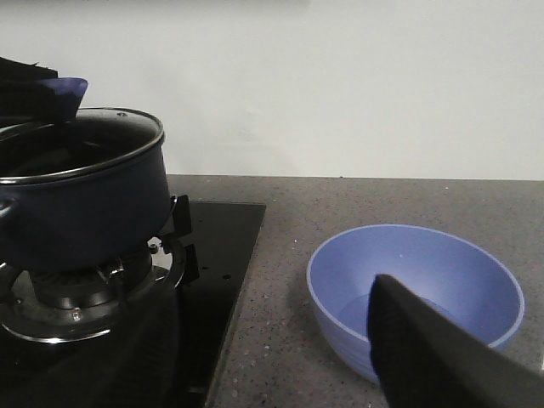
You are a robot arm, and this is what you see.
remaining gripper advance to the blue bowl at pixel (461,280)? A rough figure will do. Answer in a sentence.
Along the gripper's pointing direction, the blue bowl at pixel (461,280) lies ahead of the fingertips by 196 millimetres.
Does the blue bowl at pixel (461,280) lie on the left-hand or right-hand side of the gripper? Answer in a sentence.
Compared with the jaws, the blue bowl at pixel (461,280) is off to the right.
